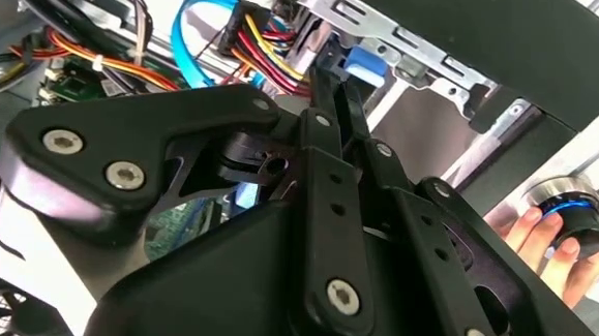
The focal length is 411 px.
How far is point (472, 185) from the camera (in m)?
0.17
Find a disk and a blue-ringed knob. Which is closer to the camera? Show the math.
Disk: pixel (366, 62), depth ≈ 16.0 cm
Blue-ringed knob: pixel (569, 213), depth ≈ 36.9 cm
Compare the depths: 16.0 < 36.9
Answer: disk
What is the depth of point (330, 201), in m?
0.09
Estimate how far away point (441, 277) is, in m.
0.08
